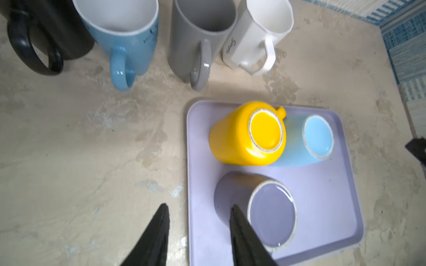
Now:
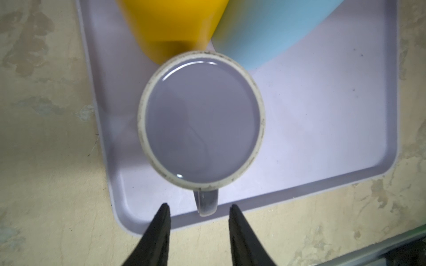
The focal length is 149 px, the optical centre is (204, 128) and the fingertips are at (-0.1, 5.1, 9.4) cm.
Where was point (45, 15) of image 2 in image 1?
[164, 132]
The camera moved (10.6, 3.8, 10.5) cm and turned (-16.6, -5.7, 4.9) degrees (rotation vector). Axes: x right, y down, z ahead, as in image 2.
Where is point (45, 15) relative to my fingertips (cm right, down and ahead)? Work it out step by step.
In image 1: (164, 132)
Lens distortion: small
Without the rotation = (164, 132) rotated by (16.6, 5.7, -4.9) degrees = (177, 91)
Parallax in x = 177 - 45 = 132 px
Pixels from centre = 177 - 204 = -27 px
Depth = (focal length × move right - pixels from centre × move ahead) / parallax = (149 × 10.6 - (-27) × 10.5) / 132 = (1579.4 - (-283.5)) / 132 = 1862.9 / 132 = 14.1 cm
Right of the camera ≈ -15.1 cm
Down from the camera ≈ -10.1 cm
From the fingertips = (right, down, depth) - fingertips = (-15.1, -10.1, 14.1) - (-0.1, 5.1, 9.4) = (-15.0, -15.2, 4.7) cm
Would the fingertips close on that exact spot? no
